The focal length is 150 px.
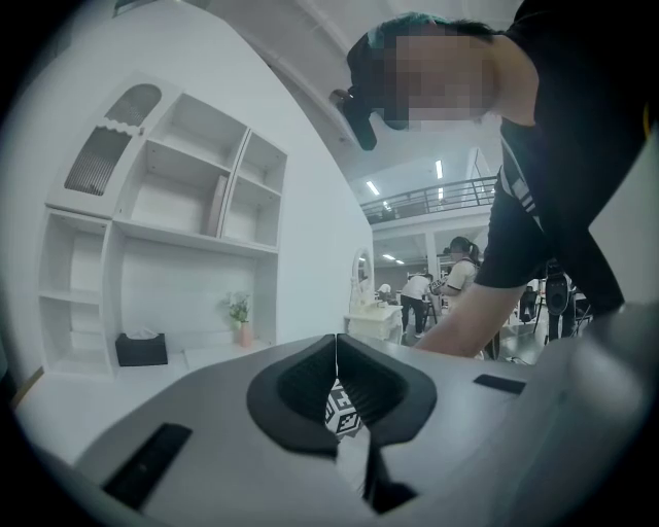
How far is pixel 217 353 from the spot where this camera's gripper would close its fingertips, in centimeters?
77.3

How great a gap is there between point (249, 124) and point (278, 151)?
16.93 inches

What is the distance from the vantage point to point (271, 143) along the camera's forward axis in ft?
2.338

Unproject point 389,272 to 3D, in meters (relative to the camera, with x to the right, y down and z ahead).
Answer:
(1.974, 0.409, 4.987)

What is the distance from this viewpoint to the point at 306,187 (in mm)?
1318

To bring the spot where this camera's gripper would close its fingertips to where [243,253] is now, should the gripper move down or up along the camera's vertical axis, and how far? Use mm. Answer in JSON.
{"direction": "up", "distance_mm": 86}

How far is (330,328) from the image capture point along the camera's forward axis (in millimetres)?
1364

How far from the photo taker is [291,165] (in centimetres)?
117.8

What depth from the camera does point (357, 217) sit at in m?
2.239

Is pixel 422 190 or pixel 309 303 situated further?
pixel 422 190

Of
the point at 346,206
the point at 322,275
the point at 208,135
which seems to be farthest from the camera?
the point at 346,206

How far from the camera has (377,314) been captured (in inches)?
60.62

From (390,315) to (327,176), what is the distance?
1.703 m

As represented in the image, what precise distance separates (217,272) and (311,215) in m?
0.888

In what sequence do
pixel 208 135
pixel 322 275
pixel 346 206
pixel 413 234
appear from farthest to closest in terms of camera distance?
pixel 413 234 > pixel 346 206 > pixel 322 275 > pixel 208 135

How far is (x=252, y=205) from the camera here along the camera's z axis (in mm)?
847

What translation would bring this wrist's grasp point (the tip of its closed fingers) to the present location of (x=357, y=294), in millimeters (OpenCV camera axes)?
(313, 359, 1680)

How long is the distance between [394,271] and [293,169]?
4.564 metres

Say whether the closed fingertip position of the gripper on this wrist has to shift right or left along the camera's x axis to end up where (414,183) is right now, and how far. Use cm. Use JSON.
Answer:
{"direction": "right", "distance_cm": 249.2}

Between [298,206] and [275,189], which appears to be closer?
[275,189]

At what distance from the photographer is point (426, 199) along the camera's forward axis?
12.858 ft

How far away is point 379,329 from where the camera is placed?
1328mm

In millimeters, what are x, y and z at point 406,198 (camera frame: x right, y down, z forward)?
(2298, -1886, 4275)

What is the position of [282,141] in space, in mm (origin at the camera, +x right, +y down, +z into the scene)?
(-406, -1007, 1100)

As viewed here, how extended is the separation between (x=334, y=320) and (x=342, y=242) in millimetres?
852

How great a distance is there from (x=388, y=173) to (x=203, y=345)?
206.47 inches

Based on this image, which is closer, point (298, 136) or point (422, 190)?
point (298, 136)
